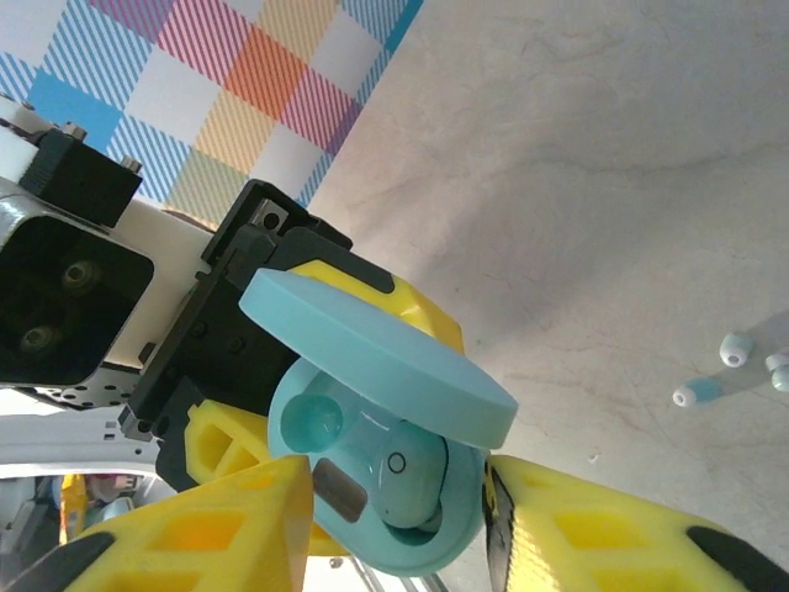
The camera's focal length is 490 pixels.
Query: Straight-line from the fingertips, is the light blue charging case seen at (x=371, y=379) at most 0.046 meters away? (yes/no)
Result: Yes
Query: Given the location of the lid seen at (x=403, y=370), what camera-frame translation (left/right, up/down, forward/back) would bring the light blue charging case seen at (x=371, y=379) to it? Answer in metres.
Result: Right by 0.005 meters, up by 0.001 meters, back by 0.001 meters
